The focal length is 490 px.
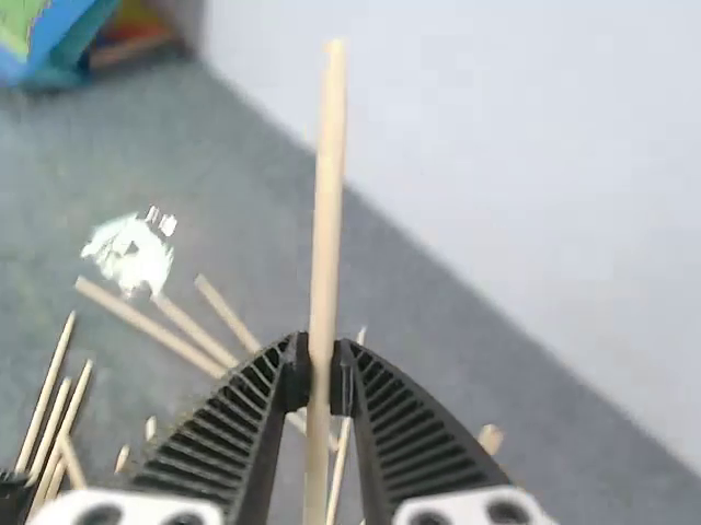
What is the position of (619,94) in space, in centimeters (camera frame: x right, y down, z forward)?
(19.1, -12.6, 36.9)

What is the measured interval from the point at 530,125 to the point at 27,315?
432 mm

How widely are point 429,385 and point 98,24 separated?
50.5cm

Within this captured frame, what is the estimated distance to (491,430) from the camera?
427mm

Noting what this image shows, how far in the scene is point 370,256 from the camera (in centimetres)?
52.1

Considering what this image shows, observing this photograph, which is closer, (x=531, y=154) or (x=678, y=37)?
(x=678, y=37)

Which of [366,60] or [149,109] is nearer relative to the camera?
[366,60]

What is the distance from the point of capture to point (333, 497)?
368 millimetres

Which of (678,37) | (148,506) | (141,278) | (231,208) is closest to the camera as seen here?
(148,506)

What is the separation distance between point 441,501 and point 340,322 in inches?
15.37

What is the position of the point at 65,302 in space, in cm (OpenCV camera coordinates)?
(-23.7, 3.2, 39.6)

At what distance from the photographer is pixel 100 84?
54.7 centimetres

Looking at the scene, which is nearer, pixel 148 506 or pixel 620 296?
pixel 148 506

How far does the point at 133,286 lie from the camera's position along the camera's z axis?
0.422m

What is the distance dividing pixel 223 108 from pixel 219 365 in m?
0.324

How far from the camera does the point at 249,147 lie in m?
0.558

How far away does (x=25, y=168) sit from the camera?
0.458m

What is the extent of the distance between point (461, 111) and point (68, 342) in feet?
1.245

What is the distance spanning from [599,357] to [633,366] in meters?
0.031

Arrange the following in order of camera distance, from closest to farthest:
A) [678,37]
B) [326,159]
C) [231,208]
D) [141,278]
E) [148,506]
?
[148,506], [326,159], [678,37], [141,278], [231,208]

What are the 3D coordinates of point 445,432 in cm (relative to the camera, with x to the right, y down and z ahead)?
(1.5, 3.1, 9.0)

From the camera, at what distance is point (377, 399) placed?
0.340 feet

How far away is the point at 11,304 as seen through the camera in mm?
383
